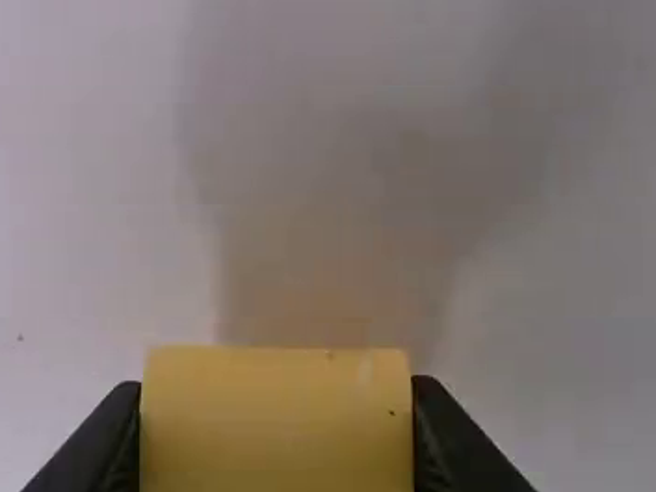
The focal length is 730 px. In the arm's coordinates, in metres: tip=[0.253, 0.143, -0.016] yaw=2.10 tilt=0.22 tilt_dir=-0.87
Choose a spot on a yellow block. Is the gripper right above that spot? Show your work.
Yellow block: at (277, 452)
Going straight down, the gripper lands at: (284, 420)
Error right in the picture ≈ 0.001 m
Error up in the picture ≈ 0.005 m, ignoring height (the point only appears below the landing spot because of the viewpoint)
Picture right, in the arm's axes = (cos(yaw), sin(yaw)) = (cos(2.10), sin(2.10)) = (-0.505, 0.863)
Picture up, in the arm's axes = (-sin(yaw), cos(yaw)) = (-0.863, -0.505)
Move = error right · picture right + error up · picture up = 0.001 · (-0.505, 0.863) + 0.005 · (-0.863, -0.505) = (-0.005, -0.002) m
Target = tip + move = (0.253, 0.143) + (-0.005, -0.002) = (0.248, 0.141) m
Distance to move = √((-0.005)² + (-0.002)²) = 0.005 m
Lined up (within 0.02 m)? 0.005 < 0.02, so yes
